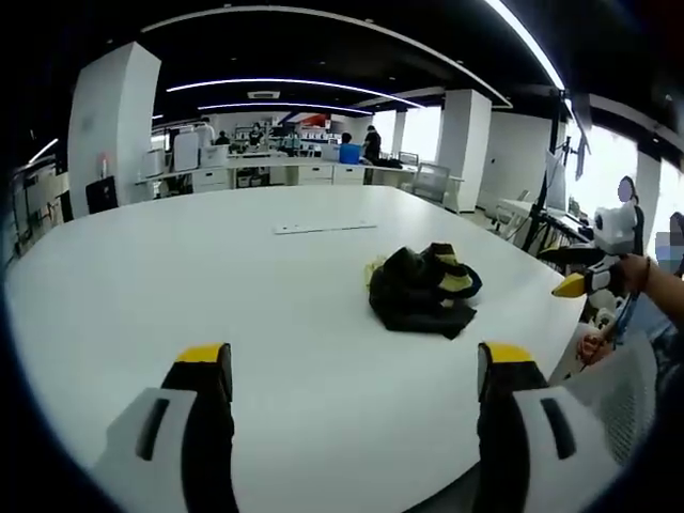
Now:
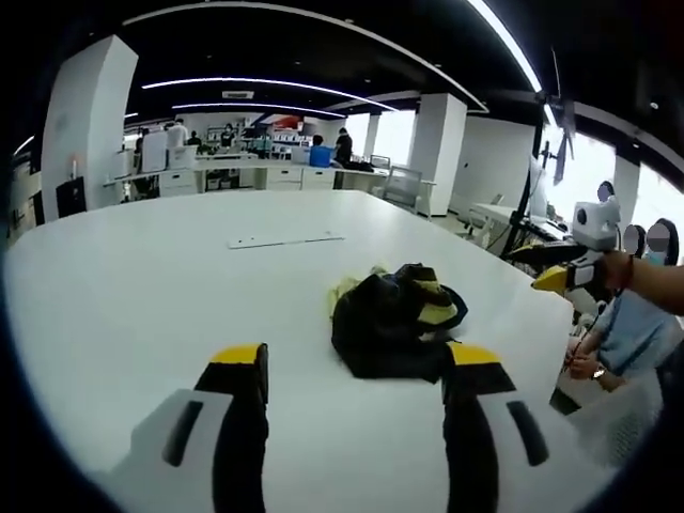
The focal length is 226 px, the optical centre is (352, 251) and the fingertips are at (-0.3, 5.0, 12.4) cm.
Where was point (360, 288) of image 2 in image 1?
[392, 259]
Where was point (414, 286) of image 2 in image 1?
[436, 260]
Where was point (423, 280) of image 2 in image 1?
[443, 254]
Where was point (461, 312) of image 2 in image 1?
[476, 284]
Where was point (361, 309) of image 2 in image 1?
[393, 277]
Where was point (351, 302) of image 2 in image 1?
[384, 271]
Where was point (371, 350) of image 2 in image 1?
[401, 308]
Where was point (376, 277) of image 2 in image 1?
[405, 250]
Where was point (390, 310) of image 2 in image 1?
[416, 278]
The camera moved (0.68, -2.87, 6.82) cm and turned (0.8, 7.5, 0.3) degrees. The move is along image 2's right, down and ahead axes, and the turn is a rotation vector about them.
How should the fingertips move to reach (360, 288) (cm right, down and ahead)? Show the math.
Match in image 1: (392, 259)
Lens distortion: small
With the camera's turn undone = (392, 259) rotated by (-0.8, -7.5, -0.3) degrees = (362, 262)
Parallax in y = 262 - 288 = -26 px
Pixels from centre = 262 - 251 = 11 px
Depth = (focal length * move down - pixels from centre * move ahead) / parallax = (226 * (-2.87) - 11 * 6.82) / (-26) = (-648.62 - 75.02) / (-26) = -723.64 / (-26) = 27.8 cm
Right of the camera = (x - centre x) * depth / focal length = (360 - 352) * 27.8 / 226 = 1.0 cm
Down from the camera = (y - centre y) * depth / focal length = (288 - 251) * 27.8 / 226 = 4.6 cm
Offset = (right, down, depth) - fingertips = (1.0, 4.6, 27.8) - (-0.3, 5.0, 12.4) = (1.3, -0.4, 15.4) cm
If I closed now, would that point be between the fingertips? no
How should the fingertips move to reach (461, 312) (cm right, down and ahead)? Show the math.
Match in image 1: (476, 284)
Lens distortion: too large to triangulate
Estimated depth ~ 30.3 cm
Right of the camera ~ 16.4 cm
Down from the camera ~ 9.1 cm
Offset = (right, down, depth) - fingertips = (16.4, 9.1, 30.3) - (-0.3, 5.0, 12.4) = (16.7, 4.1, 17.9) cm
If I closed now, would that point be between the fingertips? no
